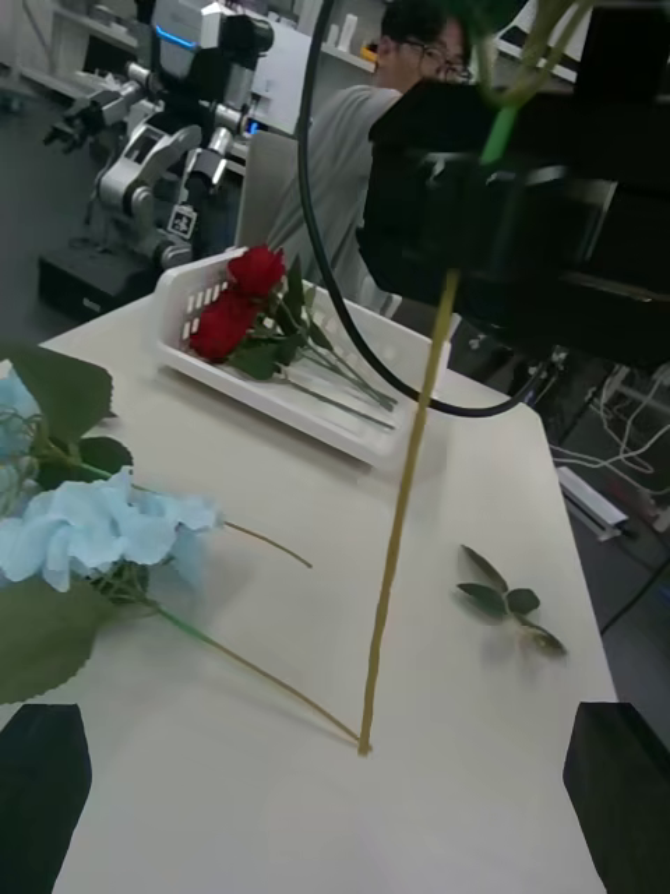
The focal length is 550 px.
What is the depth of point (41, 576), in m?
0.329
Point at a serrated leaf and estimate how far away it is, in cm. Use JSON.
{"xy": [41, 637], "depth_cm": 34.1}
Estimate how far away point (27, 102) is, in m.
4.769
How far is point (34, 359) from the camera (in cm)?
38.8
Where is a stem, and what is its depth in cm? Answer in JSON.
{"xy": [168, 616], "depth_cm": 39.9}
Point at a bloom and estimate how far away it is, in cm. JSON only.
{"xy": [258, 271], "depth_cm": 74.8}
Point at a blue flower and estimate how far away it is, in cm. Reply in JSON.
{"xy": [73, 525], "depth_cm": 32.4}
